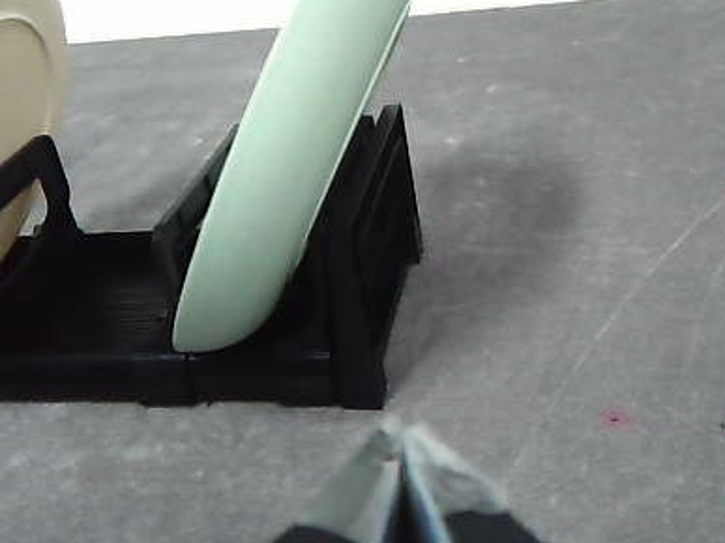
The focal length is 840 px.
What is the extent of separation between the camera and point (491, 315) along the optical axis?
36.4cm

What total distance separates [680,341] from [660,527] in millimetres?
94

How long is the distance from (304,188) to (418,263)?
164mm

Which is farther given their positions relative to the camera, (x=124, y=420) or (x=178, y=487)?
(x=124, y=420)

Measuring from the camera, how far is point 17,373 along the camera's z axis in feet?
1.181

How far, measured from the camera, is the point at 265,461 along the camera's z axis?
1.024 ft

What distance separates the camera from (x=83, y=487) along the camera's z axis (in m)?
0.317

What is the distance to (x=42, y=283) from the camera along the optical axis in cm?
42.4

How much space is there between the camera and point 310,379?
0.327 m

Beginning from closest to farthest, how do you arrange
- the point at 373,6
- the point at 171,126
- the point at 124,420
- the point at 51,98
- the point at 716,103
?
the point at 373,6
the point at 124,420
the point at 51,98
the point at 716,103
the point at 171,126

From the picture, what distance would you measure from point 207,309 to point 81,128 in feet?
1.392

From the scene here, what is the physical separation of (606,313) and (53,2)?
0.923 feet

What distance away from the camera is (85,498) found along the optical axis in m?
0.311

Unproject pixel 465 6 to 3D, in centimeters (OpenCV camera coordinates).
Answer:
(9.2, -23.6, 75.1)

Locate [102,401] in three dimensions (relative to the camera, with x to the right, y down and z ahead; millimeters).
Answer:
(-108, 54, 358)

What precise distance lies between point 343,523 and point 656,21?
63.3 cm

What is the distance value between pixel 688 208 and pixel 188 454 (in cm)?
26.3

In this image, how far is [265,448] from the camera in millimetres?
318

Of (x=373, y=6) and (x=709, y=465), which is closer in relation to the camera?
(x=373, y=6)

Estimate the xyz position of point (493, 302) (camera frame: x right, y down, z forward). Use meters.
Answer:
(0.058, 0.014, 0.372)

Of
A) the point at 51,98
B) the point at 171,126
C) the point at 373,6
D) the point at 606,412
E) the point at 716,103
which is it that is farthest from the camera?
the point at 171,126

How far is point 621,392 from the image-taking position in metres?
0.310

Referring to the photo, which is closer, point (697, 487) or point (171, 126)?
point (697, 487)
